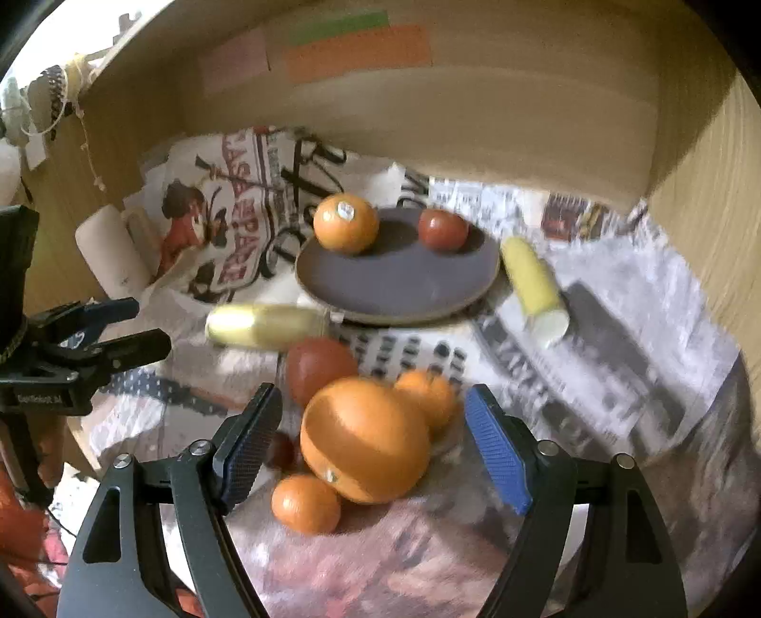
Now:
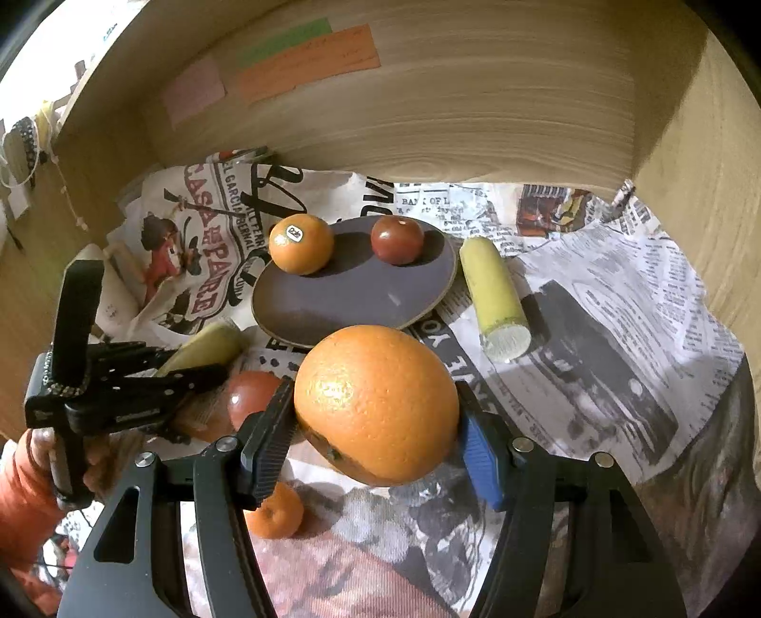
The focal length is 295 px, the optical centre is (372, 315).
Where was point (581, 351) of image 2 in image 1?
[606, 342]
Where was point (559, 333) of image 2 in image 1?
[587, 325]
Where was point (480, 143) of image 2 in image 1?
[515, 151]
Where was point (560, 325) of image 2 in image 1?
[588, 318]
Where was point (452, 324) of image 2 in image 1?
[497, 310]
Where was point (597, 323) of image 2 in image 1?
[617, 319]
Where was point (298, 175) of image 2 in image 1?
[342, 157]
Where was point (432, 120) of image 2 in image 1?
[474, 123]
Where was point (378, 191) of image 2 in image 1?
[415, 184]
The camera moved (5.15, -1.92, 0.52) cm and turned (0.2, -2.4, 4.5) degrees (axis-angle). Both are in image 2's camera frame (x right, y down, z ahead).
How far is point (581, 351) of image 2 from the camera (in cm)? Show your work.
Match in image 1: (606, 342)
Lens distortion: too large to triangulate
Depth by eye ≈ 17.3 cm
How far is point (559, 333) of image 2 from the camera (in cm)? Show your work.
Match in image 1: (587, 325)
Lens distortion: too large to triangulate
Depth by eye ≈ 19.0 cm
